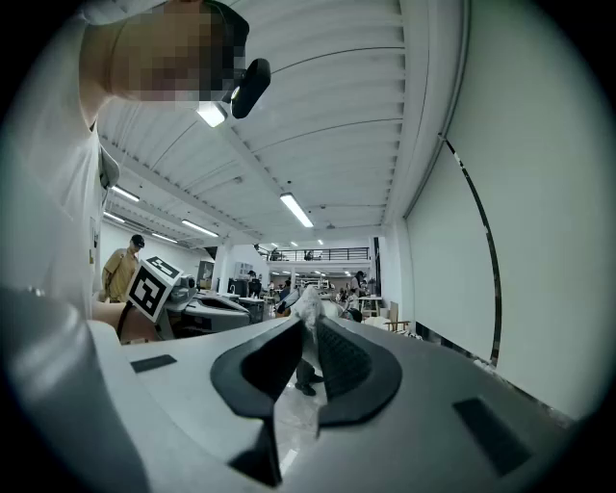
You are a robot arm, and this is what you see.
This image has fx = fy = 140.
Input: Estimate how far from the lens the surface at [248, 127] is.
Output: ~1.38 metres
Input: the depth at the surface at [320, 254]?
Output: ~4.60 metres
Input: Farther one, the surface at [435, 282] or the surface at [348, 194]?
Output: the surface at [348, 194]
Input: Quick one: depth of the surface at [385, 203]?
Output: ~2.74 metres
